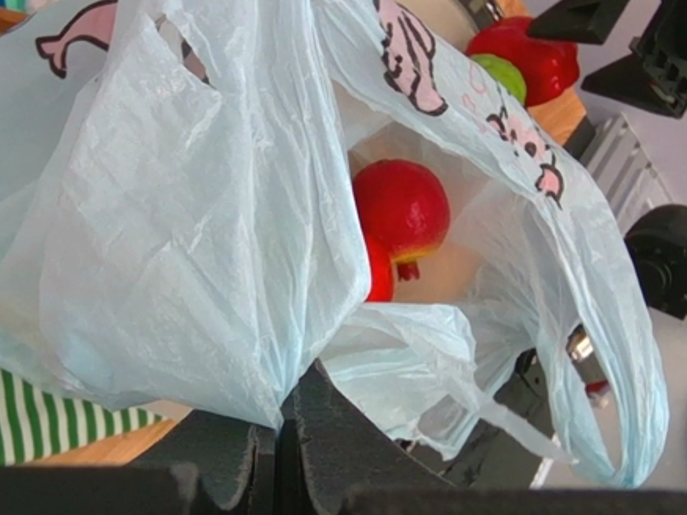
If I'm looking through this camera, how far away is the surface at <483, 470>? The surface at <483, 470> sits 53.6 cm from the camera.
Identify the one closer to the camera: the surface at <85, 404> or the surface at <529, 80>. Comparing the surface at <85, 404> and the surface at <529, 80>, the smaller distance from the camera belongs to the surface at <85, 404>.
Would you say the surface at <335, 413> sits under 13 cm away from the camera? Yes.
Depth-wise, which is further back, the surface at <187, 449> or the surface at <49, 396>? Of the two, the surface at <187, 449> and the surface at <49, 396>, the farther is the surface at <49, 396>.
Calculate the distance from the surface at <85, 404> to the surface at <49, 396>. Straight-line distance, the surface at <85, 404> to the surface at <49, 396>: 2.0 cm.
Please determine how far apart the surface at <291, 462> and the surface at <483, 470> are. Measured in 3D, the distance from the surface at <291, 462> to the surface at <483, 470> is 48.6 cm.
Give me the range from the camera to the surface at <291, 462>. Seen from the camera, the surface at <291, 462> lies at a depth of 8.5 cm.
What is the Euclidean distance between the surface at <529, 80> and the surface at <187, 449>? Going straight from the surface at <529, 80> to the surface at <187, 449> covers 55.4 cm.
